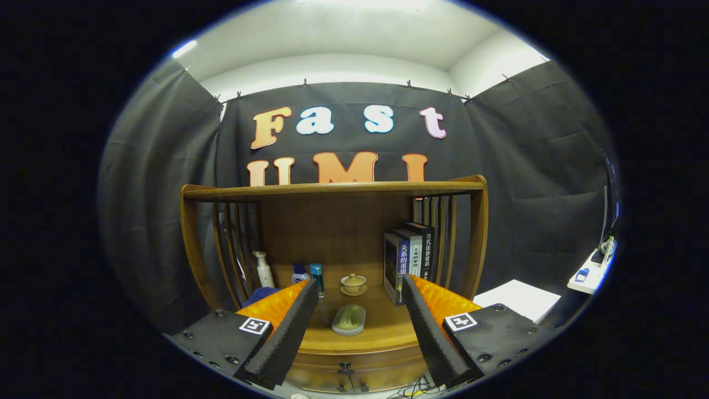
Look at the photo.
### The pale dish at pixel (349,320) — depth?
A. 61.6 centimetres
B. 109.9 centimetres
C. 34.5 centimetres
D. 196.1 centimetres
C. 34.5 centimetres

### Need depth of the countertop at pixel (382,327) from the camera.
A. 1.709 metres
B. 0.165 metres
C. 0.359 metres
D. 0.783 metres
C. 0.359 metres

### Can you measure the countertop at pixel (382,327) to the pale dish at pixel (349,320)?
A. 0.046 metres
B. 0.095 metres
B. 0.095 metres

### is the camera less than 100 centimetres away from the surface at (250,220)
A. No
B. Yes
B. Yes

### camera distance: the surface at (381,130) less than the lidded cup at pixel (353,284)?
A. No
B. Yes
A. No

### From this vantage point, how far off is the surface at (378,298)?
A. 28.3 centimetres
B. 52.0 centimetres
B. 52.0 centimetres

